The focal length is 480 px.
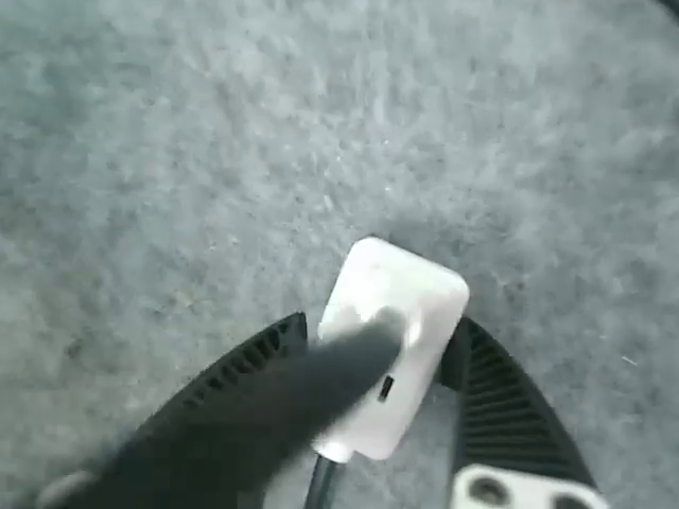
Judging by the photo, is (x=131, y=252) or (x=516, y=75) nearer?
(x=516, y=75)

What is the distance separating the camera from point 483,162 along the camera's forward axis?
4.81 inches

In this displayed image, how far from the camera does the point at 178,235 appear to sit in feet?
0.453

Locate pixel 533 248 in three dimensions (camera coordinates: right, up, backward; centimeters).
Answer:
(5.0, 0.0, -12.2)

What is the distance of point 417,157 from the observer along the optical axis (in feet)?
0.410

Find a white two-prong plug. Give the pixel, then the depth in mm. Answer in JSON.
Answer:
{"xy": [402, 285], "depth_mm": 116}

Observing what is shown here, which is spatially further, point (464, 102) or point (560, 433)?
point (464, 102)

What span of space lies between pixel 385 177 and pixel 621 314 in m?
0.068

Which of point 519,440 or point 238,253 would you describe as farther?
point 238,253

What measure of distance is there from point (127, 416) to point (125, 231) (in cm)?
5.6

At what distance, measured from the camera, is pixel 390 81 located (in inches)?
4.88

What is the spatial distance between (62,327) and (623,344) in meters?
0.157

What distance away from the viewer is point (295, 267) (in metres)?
0.133

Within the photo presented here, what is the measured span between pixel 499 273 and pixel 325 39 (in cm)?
7.6

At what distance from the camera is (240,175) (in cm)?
13.3

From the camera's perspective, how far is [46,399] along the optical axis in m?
0.150

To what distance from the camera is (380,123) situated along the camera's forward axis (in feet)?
0.412

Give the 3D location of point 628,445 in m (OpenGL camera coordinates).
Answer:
(0.075, -0.050, -0.123)
